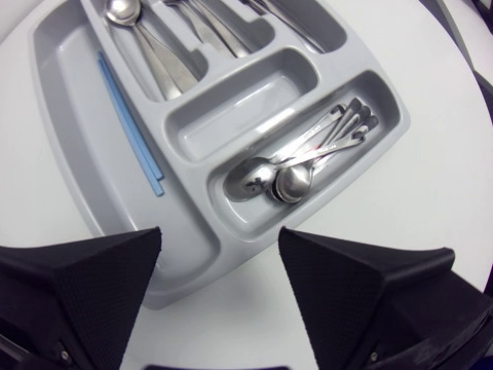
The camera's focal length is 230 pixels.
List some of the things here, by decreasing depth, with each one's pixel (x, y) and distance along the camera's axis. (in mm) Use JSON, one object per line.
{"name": "silver metal spoon", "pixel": [169, 72], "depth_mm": 210}
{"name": "blue chopstick", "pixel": [152, 172], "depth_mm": 195}
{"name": "gray plastic cutlery tray", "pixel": [237, 109], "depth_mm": 194}
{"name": "silver metal spoon", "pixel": [254, 176], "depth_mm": 184}

